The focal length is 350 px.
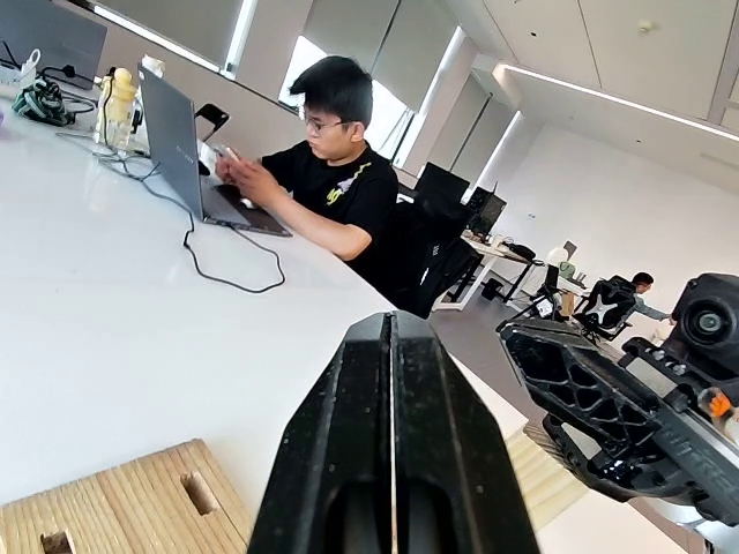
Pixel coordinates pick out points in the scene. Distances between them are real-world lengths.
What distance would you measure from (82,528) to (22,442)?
10.7 centimetres

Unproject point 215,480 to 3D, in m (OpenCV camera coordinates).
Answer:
(-0.125, 0.136, 0.264)

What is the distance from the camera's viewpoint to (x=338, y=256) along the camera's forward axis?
94.4 cm

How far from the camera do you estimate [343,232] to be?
937mm

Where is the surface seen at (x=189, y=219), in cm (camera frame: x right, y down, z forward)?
(-37.6, -15.7, 68.9)

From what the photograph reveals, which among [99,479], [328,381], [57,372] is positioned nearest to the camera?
[328,381]

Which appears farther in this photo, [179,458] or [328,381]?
[179,458]

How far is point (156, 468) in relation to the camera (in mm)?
256

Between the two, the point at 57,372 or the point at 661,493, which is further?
the point at 57,372

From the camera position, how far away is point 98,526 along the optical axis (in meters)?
0.204

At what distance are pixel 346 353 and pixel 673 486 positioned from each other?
0.543 feet

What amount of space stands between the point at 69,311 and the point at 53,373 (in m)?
0.093

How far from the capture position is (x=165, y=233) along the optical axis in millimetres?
600

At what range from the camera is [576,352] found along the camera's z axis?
15.8cm

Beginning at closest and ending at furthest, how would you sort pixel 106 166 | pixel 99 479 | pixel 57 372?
pixel 99 479
pixel 57 372
pixel 106 166

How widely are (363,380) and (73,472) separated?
305mm

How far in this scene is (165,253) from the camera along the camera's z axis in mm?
552

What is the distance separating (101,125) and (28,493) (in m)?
0.901

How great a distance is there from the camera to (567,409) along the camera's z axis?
0.532 ft

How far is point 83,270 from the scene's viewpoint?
1.428ft

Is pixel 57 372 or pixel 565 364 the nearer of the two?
pixel 565 364

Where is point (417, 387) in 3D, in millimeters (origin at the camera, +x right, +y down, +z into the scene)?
(7, 16, 64)

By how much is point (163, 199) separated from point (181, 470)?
63.1 centimetres
